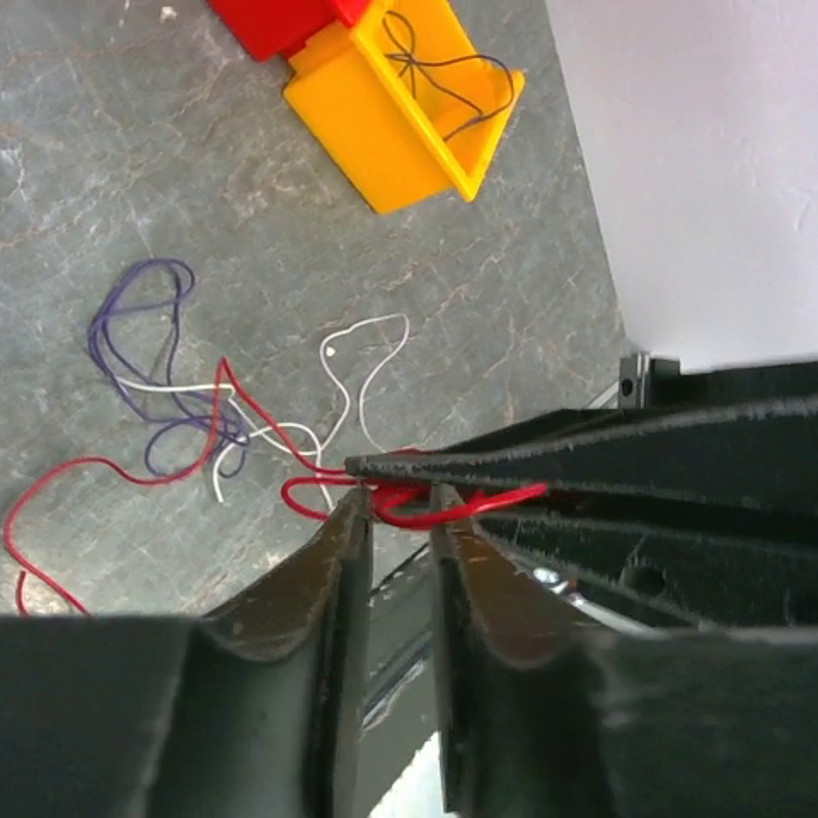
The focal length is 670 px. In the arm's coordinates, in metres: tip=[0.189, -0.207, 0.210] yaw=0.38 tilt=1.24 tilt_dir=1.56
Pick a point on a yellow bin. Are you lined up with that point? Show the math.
Yellow bin: pixel (384, 123)
Where the gripper would land, going straight down: (45, 521)
Offset right in the image ~ 0.144 m
Offset up in the image ~ 0.234 m
Image right, in the arm's axes = (cos(yaw), sin(yaw)) = (cos(0.38), sin(0.38)) = (0.929, 0.371)
Image up, in the arm's axes = (-sin(yaw), cos(yaw)) = (-0.371, 0.929)
Move = offset right * image right + offset up * image up = 0.144 * (0.929, 0.371) + 0.234 * (-0.371, 0.929) = (0.047, 0.271) m
Goal = tip + move = (0.189, -0.207) + (0.047, 0.271) = (0.236, 0.064) m
Distance to move = sqrt(0.047**2 + 0.271**2) = 0.275 m
Lined up (within 0.02 m)? 0.275 >= 0.02, so no
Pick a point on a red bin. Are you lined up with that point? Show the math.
Red bin: pixel (273, 34)
Where the gripper would land, going straight down: (45, 521)
Offset right in the image ~ 0.081 m
Offset up in the image ~ 0.270 m
Image right, in the arm's axes = (cos(yaw), sin(yaw)) = (cos(0.38), sin(0.38)) = (0.929, 0.371)
Image up, in the arm's axes = (-sin(yaw), cos(yaw)) = (-0.371, 0.929)
Move = offset right * image right + offset up * image up = 0.081 * (0.929, 0.371) + 0.270 * (-0.371, 0.929) = (-0.025, 0.281) m
Goal = tip + move = (0.189, -0.207) + (-0.025, 0.281) = (0.164, 0.074) m
Distance to move = sqrt((-0.025)**2 + 0.281**2) = 0.282 m
Lined up (within 0.02 m)? 0.282 >= 0.02, so no
